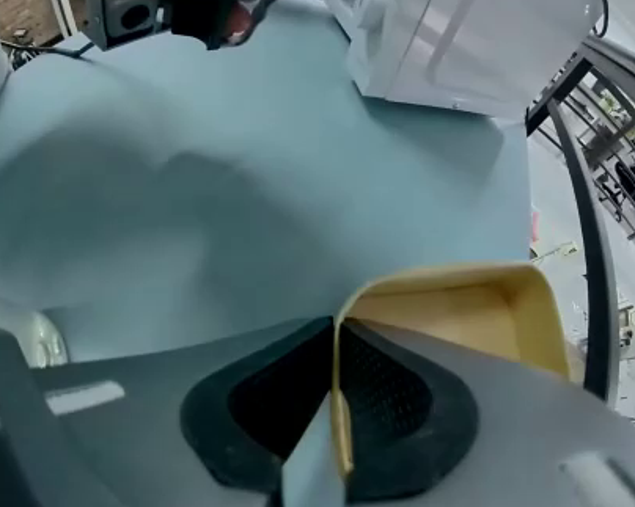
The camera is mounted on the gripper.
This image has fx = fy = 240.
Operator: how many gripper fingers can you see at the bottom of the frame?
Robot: Two fingers
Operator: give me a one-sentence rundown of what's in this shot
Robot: A wrist-view shot of a two-finger gripper with black pads pinching the edge of a yellow bin over a pale blue-green tabletop, with a white boxy object near the far edge and part of another dark device at the top left.
Operator: how far away is the spot at pixel (360, 178) from the camera in this shot
(Unit: centimeters)
Robot: 21.8 centimetres
Operator: Report the point-to-point distance between the spot at pixel (176, 55) and the yellow container at (470, 320). (Unit: centimeters)
Robot: 47.5 centimetres
Operator: How far back from the lens is the spot at pixel (497, 142)? (Unit: centimeters)
Robot: 28.6 centimetres
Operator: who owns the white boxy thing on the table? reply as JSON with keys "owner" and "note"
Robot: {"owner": null, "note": "can't tell who owns it from the photo"}
